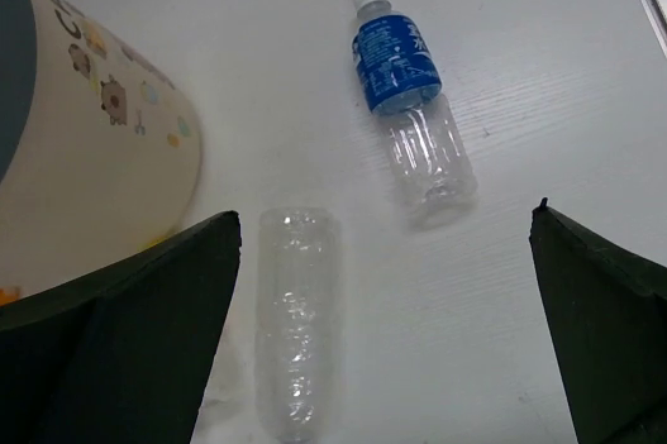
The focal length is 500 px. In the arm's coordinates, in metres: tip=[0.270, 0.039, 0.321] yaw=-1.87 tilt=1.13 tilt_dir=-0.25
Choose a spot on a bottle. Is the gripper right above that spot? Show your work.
Bottle: pixel (300, 239)
Where the gripper would land: (433, 261)
Gap right in the picture ~ -0.118 m
Gap up in the picture ~ 0.021 m
Picture right, in the arm's axes = (cos(yaw), sin(yaw)) = (cos(-1.87), sin(-1.87)) = (-0.295, -0.956)
Picture up, in the arm's axes = (-sin(yaw), cos(yaw)) = (0.956, -0.295)
Move = gap right * picture right + gap up * picture up = -0.118 * (-0.295, -0.956) + 0.021 * (0.956, -0.295) = (0.055, 0.107) m
Goal = tip + move = (0.270, 0.039) + (0.055, 0.107) = (0.325, 0.146) m
Length of the move = sqrt(0.055**2 + 0.107**2) = 0.120 m
Lined up (within 0.02 m)? 0.120 >= 0.02, so no
